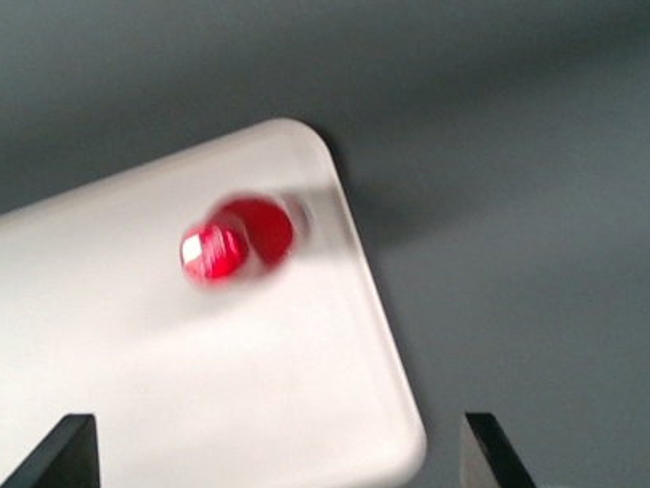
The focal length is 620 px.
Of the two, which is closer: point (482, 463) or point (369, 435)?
point (482, 463)

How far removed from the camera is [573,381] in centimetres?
44.3

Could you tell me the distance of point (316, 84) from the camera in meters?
0.437

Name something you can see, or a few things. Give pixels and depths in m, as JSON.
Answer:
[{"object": "coke bottle", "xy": [236, 239], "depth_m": 0.317}]

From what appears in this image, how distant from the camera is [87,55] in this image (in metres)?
0.445

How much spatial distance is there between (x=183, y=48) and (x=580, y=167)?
0.294 metres

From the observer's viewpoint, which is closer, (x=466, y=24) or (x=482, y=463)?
(x=482, y=463)

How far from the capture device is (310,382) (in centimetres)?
45.0

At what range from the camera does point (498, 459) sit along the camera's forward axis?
0.116 meters

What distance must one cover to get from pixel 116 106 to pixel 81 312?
6.07 inches

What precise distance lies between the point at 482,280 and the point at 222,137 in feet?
0.694

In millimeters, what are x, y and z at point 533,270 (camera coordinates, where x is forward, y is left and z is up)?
(439, -146, -18)

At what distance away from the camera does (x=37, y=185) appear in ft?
1.486

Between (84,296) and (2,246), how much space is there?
7.3 centimetres

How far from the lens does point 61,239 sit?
1.490 ft

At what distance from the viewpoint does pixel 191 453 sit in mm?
460

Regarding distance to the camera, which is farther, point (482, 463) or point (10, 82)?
point (10, 82)

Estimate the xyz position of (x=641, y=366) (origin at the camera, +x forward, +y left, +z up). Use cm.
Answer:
(44.0, -22.1, -8.6)
